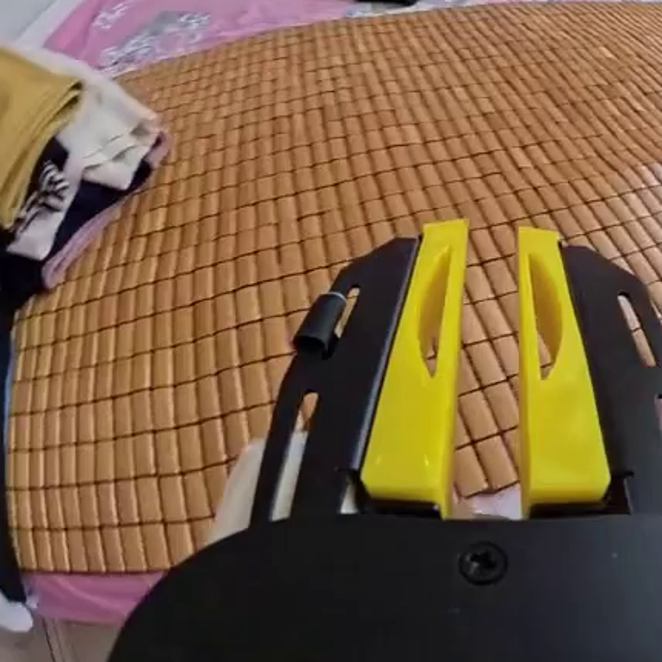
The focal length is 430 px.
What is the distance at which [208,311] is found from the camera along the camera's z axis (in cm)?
52.7

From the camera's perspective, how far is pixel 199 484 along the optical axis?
0.444 meters

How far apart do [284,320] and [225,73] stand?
0.616 meters

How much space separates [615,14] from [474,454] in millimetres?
1066

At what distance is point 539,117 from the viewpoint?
0.560m

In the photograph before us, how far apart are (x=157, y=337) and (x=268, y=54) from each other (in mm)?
641

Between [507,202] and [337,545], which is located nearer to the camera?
[337,545]

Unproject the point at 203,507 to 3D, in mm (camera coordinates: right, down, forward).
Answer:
(-135, 175, 433)

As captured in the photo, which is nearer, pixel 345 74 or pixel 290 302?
pixel 290 302

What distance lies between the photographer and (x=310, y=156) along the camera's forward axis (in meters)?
0.618

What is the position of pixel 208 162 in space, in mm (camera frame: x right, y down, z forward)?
(-207, -249, 664)

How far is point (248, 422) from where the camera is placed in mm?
458

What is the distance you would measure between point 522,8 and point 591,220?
27.82 inches

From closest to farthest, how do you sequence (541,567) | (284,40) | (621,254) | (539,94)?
(541,567), (621,254), (539,94), (284,40)

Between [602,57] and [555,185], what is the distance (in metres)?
0.427

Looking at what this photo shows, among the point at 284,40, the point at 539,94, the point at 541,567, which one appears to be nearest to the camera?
the point at 541,567

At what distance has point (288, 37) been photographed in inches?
33.26

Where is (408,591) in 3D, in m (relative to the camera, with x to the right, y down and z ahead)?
(0.007, 0.035, 0.053)

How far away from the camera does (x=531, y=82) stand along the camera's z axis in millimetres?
606

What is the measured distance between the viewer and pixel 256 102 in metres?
0.726

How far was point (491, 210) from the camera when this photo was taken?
49.9cm

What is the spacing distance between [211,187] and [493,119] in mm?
446
